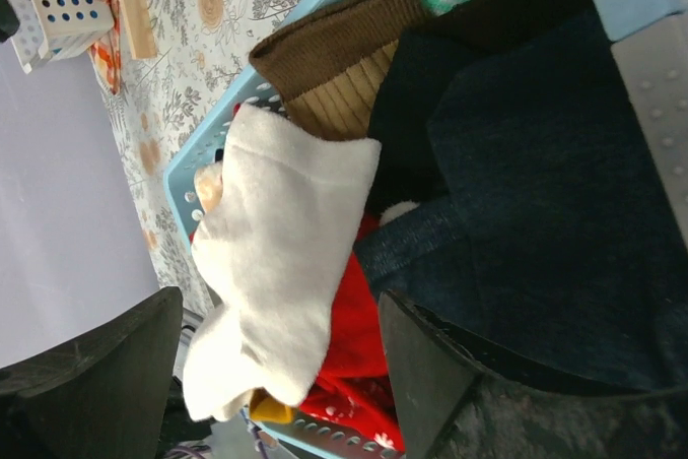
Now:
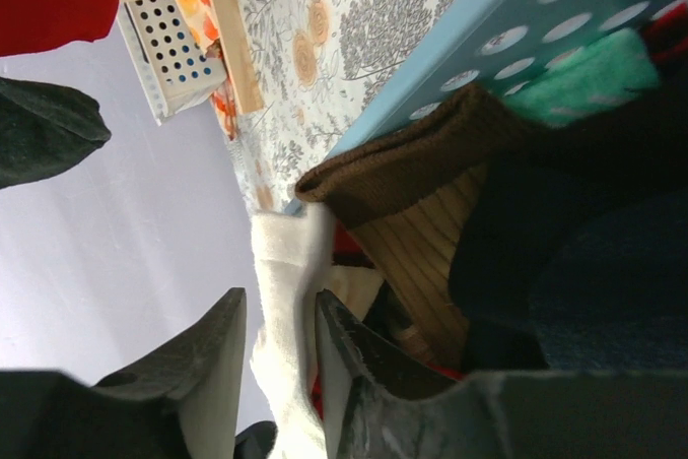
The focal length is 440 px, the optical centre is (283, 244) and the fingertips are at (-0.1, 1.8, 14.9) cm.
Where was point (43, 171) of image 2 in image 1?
out of view
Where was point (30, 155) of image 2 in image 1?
out of view
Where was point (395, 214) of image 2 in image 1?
[327, 82]
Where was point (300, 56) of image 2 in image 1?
out of view
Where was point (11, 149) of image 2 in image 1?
out of view
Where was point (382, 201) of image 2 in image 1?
[319, 68]
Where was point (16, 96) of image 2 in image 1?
out of view
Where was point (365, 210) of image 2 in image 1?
[303, 80]
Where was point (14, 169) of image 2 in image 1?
out of view
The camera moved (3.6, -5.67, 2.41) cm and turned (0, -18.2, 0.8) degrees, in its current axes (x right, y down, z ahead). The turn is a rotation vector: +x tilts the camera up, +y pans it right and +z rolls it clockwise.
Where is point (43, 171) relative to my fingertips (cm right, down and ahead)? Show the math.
Match in image 1: out of view, so can't triangulate
Depth ≈ 25.3 cm
Right of the camera = (x − centre x) × depth / focal length = (43 − 283) × 25.3 / 440 = -13.8 cm
Down from the camera = (y − centre y) × depth / focal length = (171 − 244) × 25.3 / 440 = -4.2 cm
From the fingertips = (right, down, depth) − fingertips = (-13.8, -4.2, 25.3) − (-0.1, 1.8, 14.9) = (-13.7, -6.0, 10.4) cm
Between the fingers? no
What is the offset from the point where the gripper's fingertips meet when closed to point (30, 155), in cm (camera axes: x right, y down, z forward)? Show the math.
Match in image 1: out of view, so can't triangulate
Depth ≈ 24.3 cm
Right of the camera ≈ -14.1 cm
Down from the camera ≈ -5.0 cm
From the fingertips = (right, down, depth) − fingertips = (-14.1, -5.0, 24.3) − (-0.1, 1.8, 14.9) = (-14.0, -6.8, 9.4) cm
Between the fingers? no
